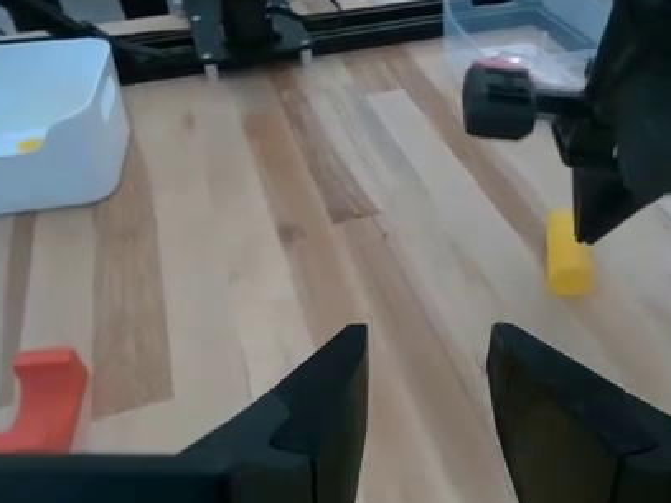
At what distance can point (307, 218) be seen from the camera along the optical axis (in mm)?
430

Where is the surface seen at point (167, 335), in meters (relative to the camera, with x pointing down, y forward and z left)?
(0.055, 0.354, 0.108)

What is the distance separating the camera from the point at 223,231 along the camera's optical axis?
1.390ft

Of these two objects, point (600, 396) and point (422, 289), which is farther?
point (422, 289)

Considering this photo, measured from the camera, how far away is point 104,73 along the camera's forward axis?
0.452m

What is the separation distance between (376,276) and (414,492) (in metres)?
0.154

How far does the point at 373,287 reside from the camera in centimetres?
37.3

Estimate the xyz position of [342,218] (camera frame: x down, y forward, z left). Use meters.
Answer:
(-0.026, 0.428, -0.006)

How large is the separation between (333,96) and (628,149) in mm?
378

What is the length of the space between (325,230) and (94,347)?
0.179m

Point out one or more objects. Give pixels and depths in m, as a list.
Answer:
- yellow block (566, 271): 0.346 m

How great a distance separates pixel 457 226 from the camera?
41.3 centimetres

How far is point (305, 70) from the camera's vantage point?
609 mm

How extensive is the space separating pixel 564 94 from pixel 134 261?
31.3 centimetres

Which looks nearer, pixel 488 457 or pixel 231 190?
pixel 488 457

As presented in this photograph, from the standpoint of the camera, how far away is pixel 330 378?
0.078 m

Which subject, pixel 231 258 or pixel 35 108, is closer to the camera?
pixel 231 258

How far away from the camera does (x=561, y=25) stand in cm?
60.5
